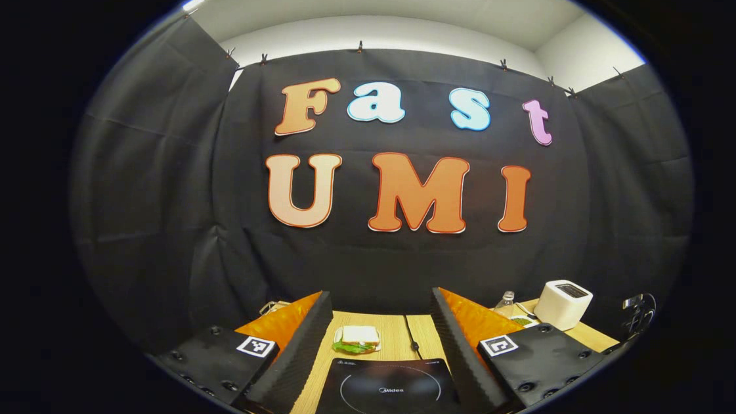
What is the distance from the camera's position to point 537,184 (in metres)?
0.676

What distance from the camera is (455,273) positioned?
737 mm

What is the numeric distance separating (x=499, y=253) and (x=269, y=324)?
0.863 m

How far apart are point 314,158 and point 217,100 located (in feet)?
2.167

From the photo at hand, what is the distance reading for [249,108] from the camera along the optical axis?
0.797 m

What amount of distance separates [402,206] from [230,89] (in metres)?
1.097

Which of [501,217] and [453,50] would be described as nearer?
[501,217]

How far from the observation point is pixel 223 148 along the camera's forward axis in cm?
73.2

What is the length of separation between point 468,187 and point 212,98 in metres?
1.237

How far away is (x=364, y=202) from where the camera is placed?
74.9 cm

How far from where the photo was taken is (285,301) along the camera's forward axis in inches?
33.12

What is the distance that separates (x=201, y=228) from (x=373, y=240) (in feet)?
2.264

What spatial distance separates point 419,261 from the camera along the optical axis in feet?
2.446

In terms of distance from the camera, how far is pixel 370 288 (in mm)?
778

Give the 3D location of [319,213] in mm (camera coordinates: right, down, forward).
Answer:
(-181, 27, 765)

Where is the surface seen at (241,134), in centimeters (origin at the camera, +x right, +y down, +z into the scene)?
(-58.2, -36.5, 77.6)

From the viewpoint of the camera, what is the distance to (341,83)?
790 millimetres

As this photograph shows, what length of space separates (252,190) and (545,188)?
1277 millimetres

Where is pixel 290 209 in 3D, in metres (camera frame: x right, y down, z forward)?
(-0.301, 0.015, 0.776)

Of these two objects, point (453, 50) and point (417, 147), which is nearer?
point (417, 147)
